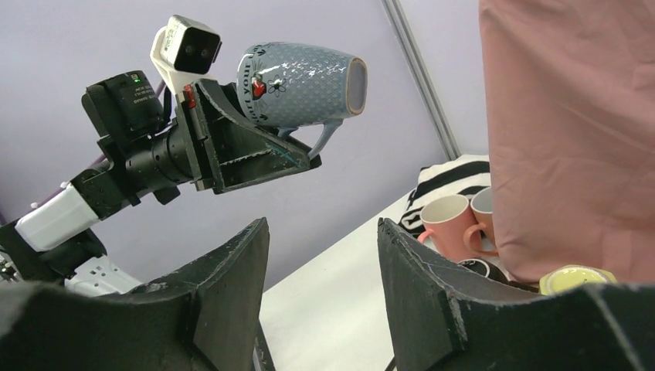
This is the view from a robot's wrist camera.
<question>If the gripper pulled the salmon-pink ceramic mug @ column 458, row 220 sideways toward itself, which way would the salmon-pink ceramic mug @ column 458, row 220 slide, right or left, from the camera's view?</question>
<answer>left</answer>
<question>From the point of view of a person staring straight into this camera, is the salmon-pink ceramic mug @ column 458, row 220 toward their right or left?</question>
<answer>left</answer>
<question>If an ultrasonic sensor beside the lens pinged both, which echo would return first: the salmon-pink ceramic mug @ column 458, row 220 or the blue dotted mug @ column 301, row 81?</question>
<answer>the blue dotted mug</answer>
<question>A robot ignoring depth compares the image sizes of the blue dotted mug @ column 301, row 81 and the salmon-pink ceramic mug @ column 458, row 220. Would it underestimate or overestimate the true size of the blue dotted mug @ column 301, row 81 relative to the salmon-pink ceramic mug @ column 458, row 220?</question>
<answer>overestimate</answer>
